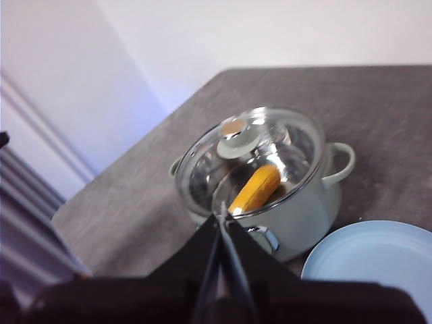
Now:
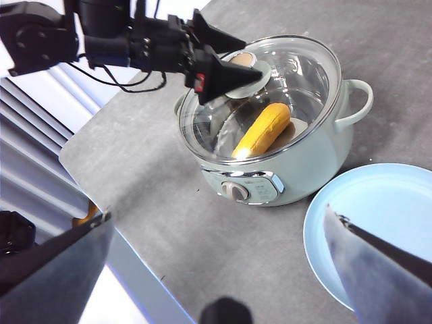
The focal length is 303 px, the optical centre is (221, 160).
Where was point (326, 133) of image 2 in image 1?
[314, 191]
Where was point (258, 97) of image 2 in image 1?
[250, 161]
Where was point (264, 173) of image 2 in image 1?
[258, 228]
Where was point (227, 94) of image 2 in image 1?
[222, 156]
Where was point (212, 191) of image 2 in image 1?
hidden
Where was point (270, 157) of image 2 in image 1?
[263, 211]
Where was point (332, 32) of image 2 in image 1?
[314, 107]
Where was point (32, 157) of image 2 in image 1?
[20, 227]
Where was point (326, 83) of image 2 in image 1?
[312, 147]
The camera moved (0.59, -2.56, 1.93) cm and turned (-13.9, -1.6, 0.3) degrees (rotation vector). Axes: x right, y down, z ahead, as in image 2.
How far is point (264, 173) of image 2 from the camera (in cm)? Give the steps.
Match in image 1: (258, 228)
Lens distortion: small
With the camera's turn undone = (258, 228) rotated by (13.9, 1.6, -0.3) degrees = (266, 153)
Parallax in y = 153 - 173 = -20 px
Pixels from centre = 153 - 160 = -7 px
Depth = (focal length * move down - pixels from centre * move ahead) / parallax = (303 * (-2.56) - (-7) * 1.93) / (-20) = (-775.68 - (-13.51)) / (-20) = -762.17 / (-20) = 38.1 cm
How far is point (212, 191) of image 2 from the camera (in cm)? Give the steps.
Match in image 1: hidden, so can't triangulate
Depth by eye ~ 54.6 cm
